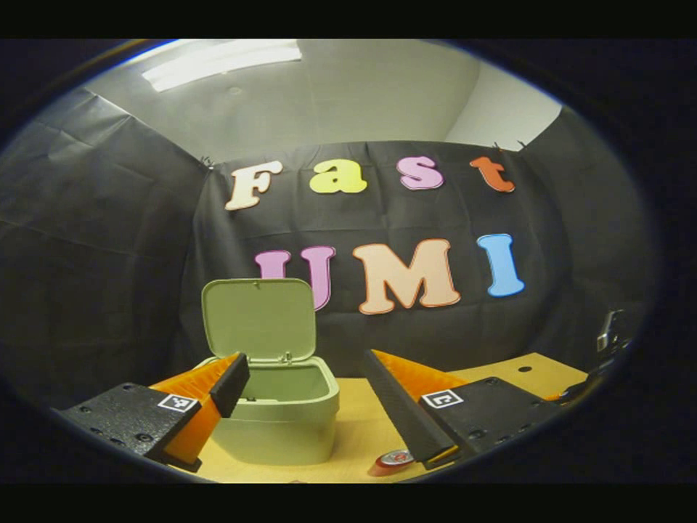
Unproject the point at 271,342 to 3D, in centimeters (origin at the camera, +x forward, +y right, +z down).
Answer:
(35.9, -13.0, 16.2)

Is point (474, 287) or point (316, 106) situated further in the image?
point (316, 106)

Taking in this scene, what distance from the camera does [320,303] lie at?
0.776 meters

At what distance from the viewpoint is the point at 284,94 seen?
1234mm

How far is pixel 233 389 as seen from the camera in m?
0.099

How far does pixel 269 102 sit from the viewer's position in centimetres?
126.7

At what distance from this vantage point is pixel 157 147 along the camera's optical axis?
0.626 m

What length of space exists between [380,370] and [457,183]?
3.017 ft

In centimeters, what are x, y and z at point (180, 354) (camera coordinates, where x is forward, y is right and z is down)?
(70.5, -69.6, 46.4)

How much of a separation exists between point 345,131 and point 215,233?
4.747ft

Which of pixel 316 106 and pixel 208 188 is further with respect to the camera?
pixel 316 106

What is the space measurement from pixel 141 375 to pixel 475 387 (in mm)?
949

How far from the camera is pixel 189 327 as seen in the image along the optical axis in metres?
0.768

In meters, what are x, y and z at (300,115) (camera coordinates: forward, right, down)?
(1.443, -0.311, -1.324)

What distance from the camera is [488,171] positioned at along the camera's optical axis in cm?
80.8

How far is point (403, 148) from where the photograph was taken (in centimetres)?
86.9

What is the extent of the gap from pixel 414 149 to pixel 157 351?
140.6cm

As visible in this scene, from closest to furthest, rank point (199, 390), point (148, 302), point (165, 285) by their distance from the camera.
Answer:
point (199, 390) < point (148, 302) < point (165, 285)

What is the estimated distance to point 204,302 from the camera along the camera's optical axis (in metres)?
0.322

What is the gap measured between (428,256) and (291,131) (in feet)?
5.166

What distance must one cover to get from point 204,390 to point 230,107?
2008 mm

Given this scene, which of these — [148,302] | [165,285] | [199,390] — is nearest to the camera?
[199,390]

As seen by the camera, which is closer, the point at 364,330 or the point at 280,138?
the point at 364,330
